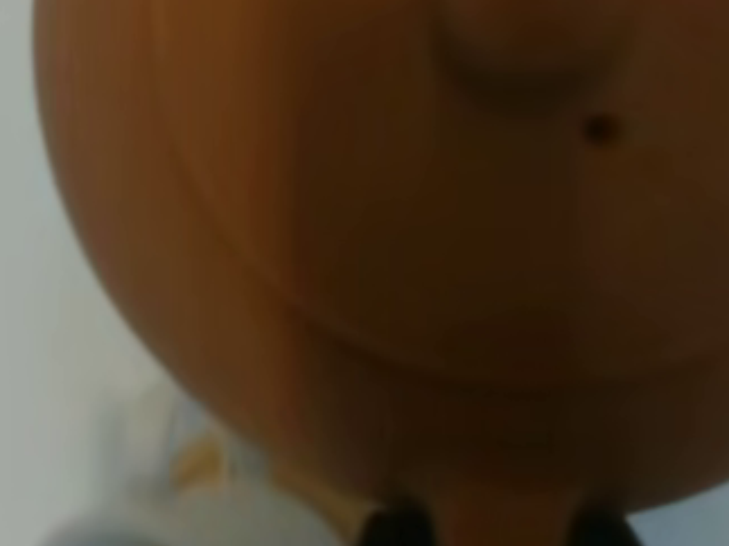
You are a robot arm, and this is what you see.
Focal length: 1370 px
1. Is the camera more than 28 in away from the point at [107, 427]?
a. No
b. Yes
a
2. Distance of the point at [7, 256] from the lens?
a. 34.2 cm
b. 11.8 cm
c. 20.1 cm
a
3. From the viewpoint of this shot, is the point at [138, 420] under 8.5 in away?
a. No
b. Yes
a
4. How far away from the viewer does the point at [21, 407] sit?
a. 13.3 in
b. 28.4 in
a
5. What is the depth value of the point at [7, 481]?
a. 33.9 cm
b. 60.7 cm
a
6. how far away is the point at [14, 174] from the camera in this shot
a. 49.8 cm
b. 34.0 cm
b
